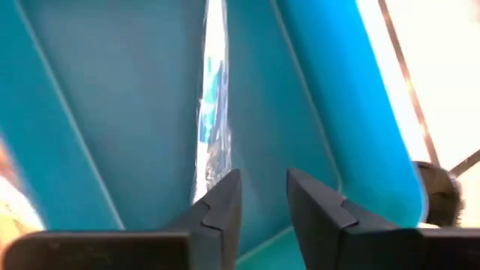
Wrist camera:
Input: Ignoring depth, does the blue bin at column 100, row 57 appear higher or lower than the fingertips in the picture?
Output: higher
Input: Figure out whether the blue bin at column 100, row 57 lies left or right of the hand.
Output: left
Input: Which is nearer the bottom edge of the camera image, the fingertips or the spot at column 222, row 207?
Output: the spot at column 222, row 207
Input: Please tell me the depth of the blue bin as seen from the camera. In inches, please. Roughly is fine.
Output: 6
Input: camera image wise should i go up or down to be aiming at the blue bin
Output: up
